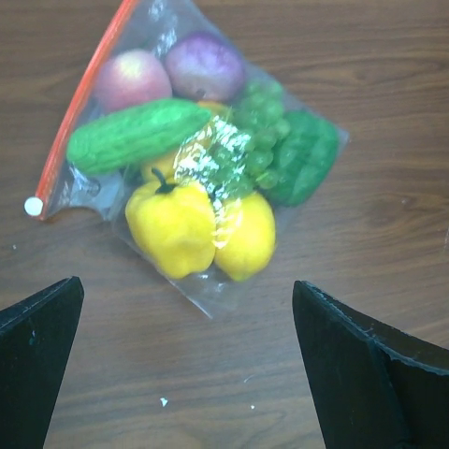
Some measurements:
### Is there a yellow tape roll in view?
nope

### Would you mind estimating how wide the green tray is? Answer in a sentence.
I don't see a green tray.

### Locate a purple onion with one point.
(202, 65)

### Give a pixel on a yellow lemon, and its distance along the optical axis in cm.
(249, 238), 31.6 centimeters

